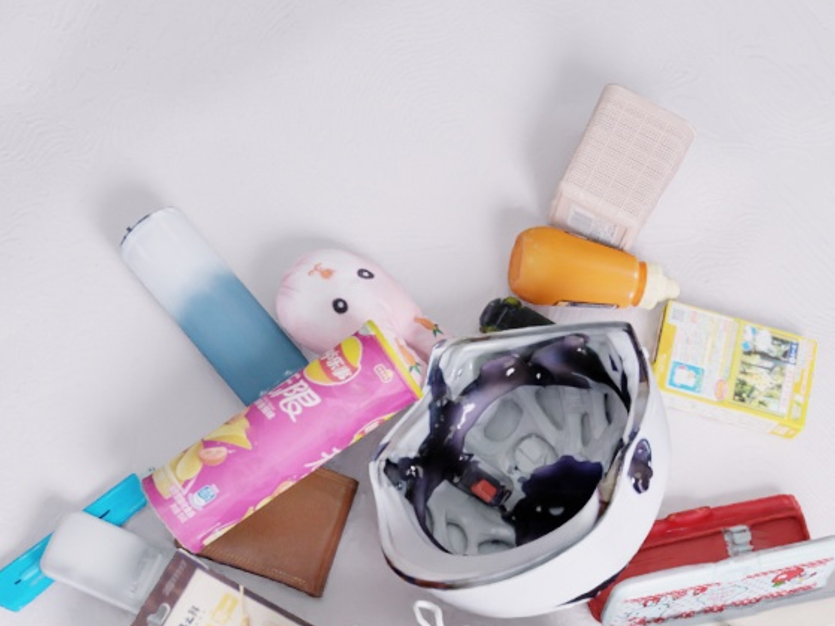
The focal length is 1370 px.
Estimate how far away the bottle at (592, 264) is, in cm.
118.1
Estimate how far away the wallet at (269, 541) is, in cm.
108.2
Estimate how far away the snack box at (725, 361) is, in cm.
118.9
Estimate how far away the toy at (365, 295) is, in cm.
112.6
